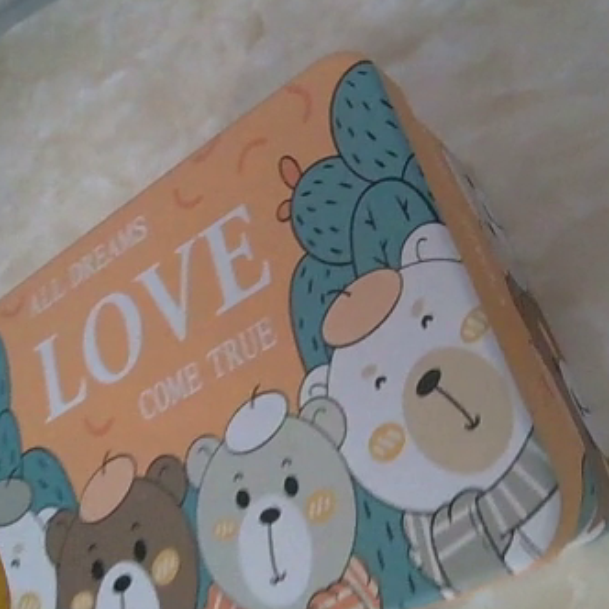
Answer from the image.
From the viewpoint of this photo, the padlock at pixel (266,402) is 168 mm away.
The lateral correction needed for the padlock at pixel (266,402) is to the left.
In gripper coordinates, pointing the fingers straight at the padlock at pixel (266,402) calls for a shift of 21 mm left and 22 mm down.
